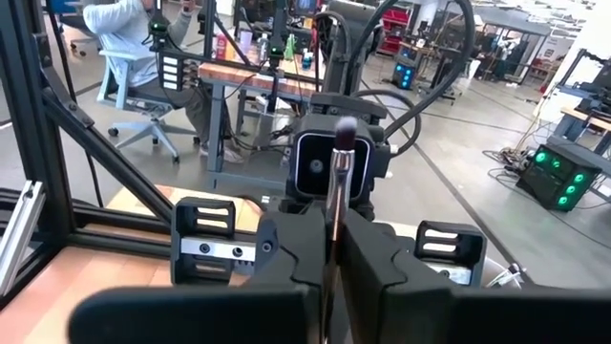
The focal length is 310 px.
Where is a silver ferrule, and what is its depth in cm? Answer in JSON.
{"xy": [342, 157], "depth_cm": 9.1}
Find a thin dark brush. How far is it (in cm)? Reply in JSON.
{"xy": [347, 123], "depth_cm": 8.8}
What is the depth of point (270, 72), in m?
1.670
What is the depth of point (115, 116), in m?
2.670
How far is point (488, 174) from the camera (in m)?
3.307
